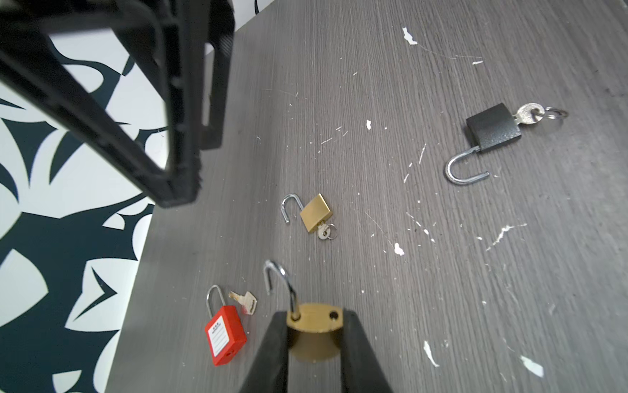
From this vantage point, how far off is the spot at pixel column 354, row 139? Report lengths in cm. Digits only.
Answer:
28.6
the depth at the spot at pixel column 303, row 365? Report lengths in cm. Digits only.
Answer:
24.1
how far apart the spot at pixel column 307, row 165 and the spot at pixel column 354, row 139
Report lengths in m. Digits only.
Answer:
0.069
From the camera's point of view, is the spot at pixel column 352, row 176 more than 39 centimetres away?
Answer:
No
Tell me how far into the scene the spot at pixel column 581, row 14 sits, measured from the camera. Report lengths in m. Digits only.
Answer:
0.196
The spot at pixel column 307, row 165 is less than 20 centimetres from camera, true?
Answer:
No
